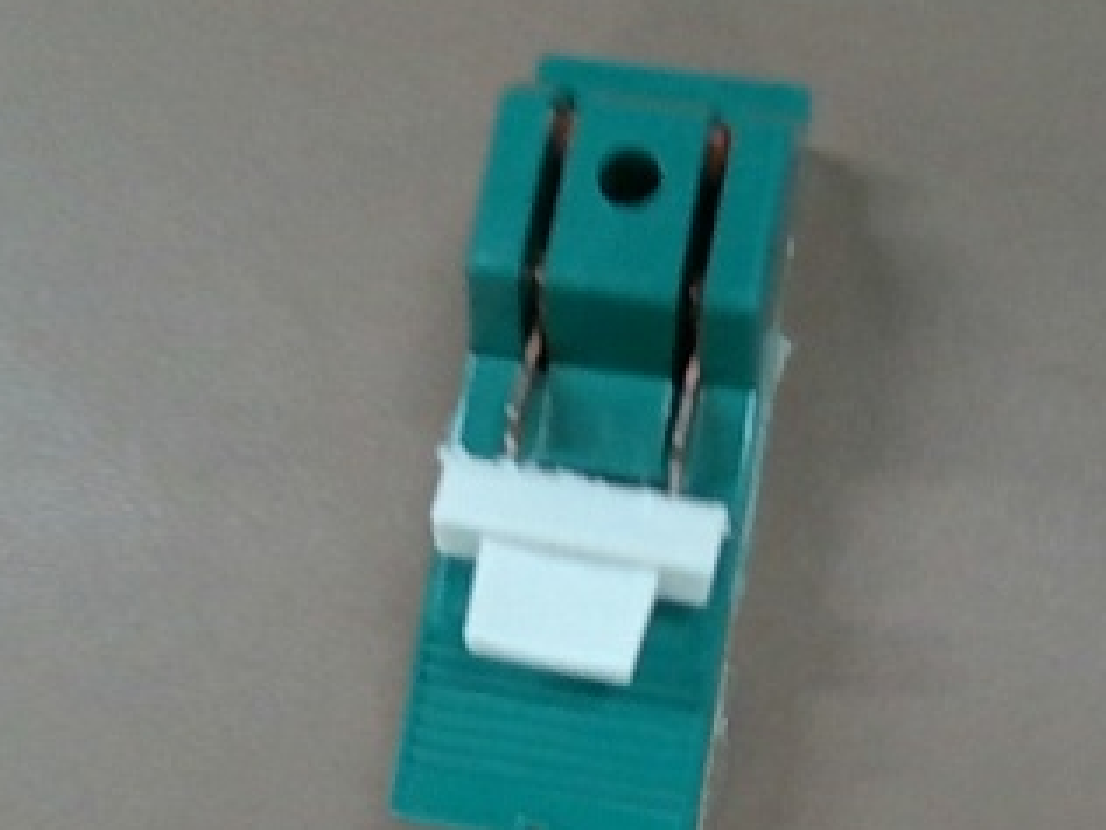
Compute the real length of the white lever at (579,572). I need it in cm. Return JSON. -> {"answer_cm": 3.7}
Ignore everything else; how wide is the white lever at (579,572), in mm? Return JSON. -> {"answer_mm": 25}
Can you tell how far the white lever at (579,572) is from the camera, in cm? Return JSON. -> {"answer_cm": 17.9}
